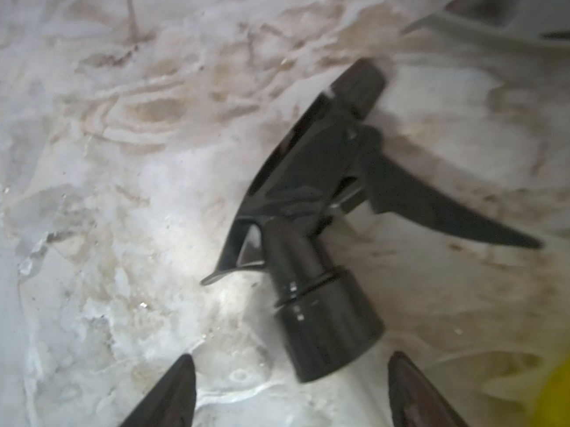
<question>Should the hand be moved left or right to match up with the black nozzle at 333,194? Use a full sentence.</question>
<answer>Relative to the gripper, the black nozzle at 333,194 is on the right.</answer>
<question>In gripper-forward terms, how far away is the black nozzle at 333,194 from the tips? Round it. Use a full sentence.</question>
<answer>Ignoring sideways offset, the black nozzle at 333,194 is ahead of the fingertips along the gripper's pointing direction by 1 in.</answer>
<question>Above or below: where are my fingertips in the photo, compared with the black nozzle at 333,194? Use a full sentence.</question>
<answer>The fingertips appear below the black nozzle at 333,194 in the photo.</answer>
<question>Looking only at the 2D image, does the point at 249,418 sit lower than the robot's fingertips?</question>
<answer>Yes.</answer>
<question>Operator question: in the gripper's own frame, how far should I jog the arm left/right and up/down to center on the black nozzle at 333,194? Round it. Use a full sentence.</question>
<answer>To center the black nozzle at 333,194 on the tool axis, the gripper moves 1 in right and 2 in up.</answer>
